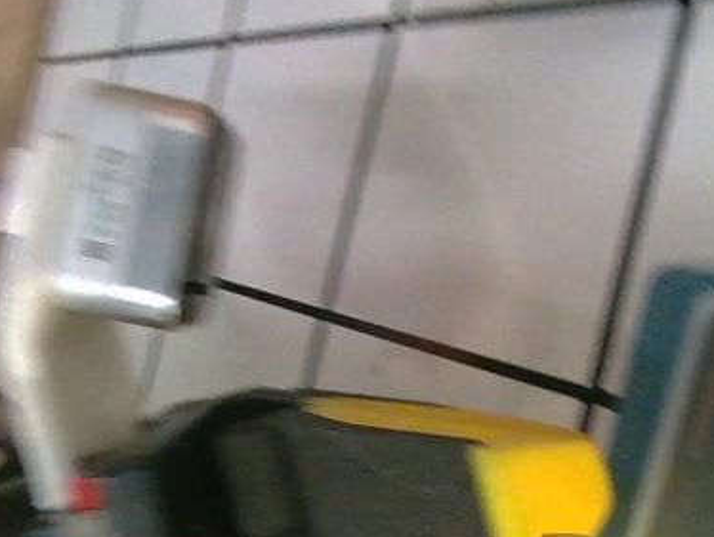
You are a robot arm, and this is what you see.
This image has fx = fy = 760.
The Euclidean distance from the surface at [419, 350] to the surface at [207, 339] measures 10.9 cm.
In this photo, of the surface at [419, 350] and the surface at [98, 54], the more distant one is the surface at [98, 54].
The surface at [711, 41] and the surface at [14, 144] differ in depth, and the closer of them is the surface at [711, 41].
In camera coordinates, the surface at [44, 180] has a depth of 14.4 cm.
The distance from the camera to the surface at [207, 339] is 29.7 cm.
